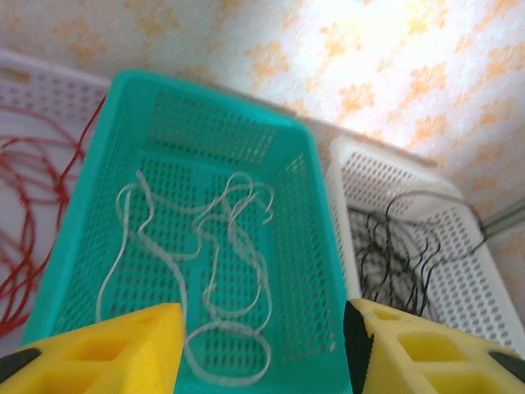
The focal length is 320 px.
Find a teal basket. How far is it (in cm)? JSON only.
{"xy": [308, 246], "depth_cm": 37.6}
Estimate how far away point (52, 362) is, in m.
0.061
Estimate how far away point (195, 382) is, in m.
0.306
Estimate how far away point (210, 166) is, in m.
0.473
